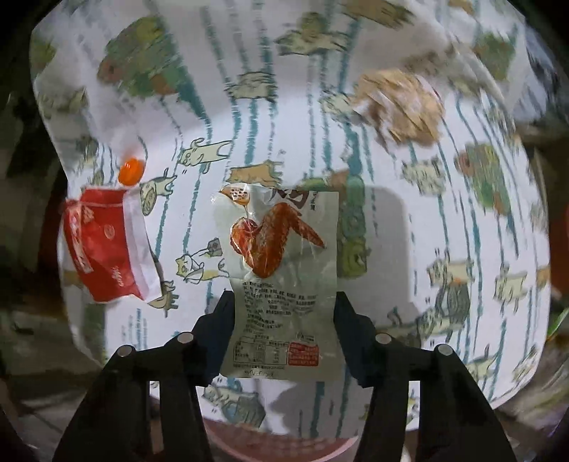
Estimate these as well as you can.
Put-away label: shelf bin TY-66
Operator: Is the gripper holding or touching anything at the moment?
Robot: It seems to have the white packet with the reddish-brown picture between its black fingers.
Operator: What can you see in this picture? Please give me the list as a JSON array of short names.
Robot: ["patterned cloth", "white packet with a reddish-brown picture", "red and white packet", "small orange ball-like object", "crumpled brown ball", "black gripper fingers"]
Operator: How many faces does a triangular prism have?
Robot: Five faces
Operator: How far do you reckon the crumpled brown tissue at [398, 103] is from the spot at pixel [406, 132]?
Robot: 26 millimetres
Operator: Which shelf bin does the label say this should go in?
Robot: Bin TY-66
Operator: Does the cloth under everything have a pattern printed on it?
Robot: Yes, it does.
